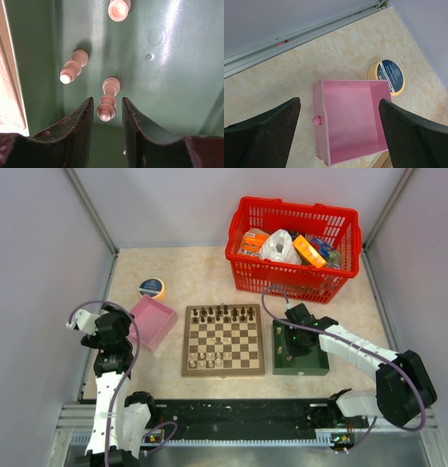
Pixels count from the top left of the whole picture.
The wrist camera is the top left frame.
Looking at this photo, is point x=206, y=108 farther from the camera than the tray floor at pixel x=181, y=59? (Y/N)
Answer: Y
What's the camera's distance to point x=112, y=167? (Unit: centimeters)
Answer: about 16.5 cm
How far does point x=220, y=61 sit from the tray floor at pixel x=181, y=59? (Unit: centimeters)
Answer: about 3.5 cm
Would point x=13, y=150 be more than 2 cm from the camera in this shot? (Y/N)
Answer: Y
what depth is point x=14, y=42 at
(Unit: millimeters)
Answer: about 97 mm
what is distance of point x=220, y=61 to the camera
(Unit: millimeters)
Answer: about 149 mm
